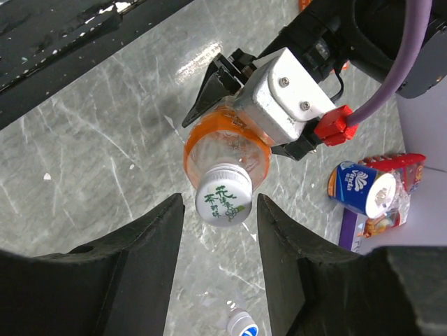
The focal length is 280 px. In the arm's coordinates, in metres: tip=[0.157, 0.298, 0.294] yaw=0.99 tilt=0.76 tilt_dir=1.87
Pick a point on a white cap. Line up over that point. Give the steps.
White cap: at (224, 197)
Going straight down, the gripper lands at: (218, 200)
Error right in the picture ≈ -0.001 m
Error up in the picture ≈ 0.004 m
Picture right, in the arm's axes = (cos(yaw), sin(yaw)) = (cos(0.99), sin(0.99)) = (0.549, 0.836)
Picture up, in the arm's axes = (-sin(yaw), cos(yaw)) = (-0.836, 0.549)
Move = error right × picture right + error up × picture up = -0.001 × (0.549, 0.836) + 0.004 × (-0.836, 0.549) = (-0.004, 0.001) m
Target = tip + move = (0.157, 0.298) + (-0.004, 0.001) = (0.153, 0.299) m
Distance to move = √((-0.004)² + 0.001²) = 0.004 m
Already lined up (within 0.02 m)? 0.004 < 0.02, so yes
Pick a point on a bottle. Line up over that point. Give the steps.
Bottle: at (227, 150)
Going straight down, the gripper lands at: (218, 200)
Error right in the picture ≈ 0.017 m
Error up in the picture ≈ 0.021 m
Picture right, in the arm's axes = (cos(yaw), sin(yaw)) = (cos(0.99), sin(0.99)) = (0.549, 0.836)
Picture up, in the arm's axes = (-sin(yaw), cos(yaw)) = (-0.836, 0.549)
Move = error right × picture right + error up × picture up = 0.017 × (0.549, 0.836) + 0.021 × (-0.836, 0.549) = (-0.008, 0.026) m
Target = tip + move = (0.157, 0.298) + (-0.008, 0.026) = (0.149, 0.324) m
Distance to move = √((-0.008)² + 0.026²) = 0.027 m
Already lined up (within 0.02 m)? 0.027 ≥ 0.02, so no
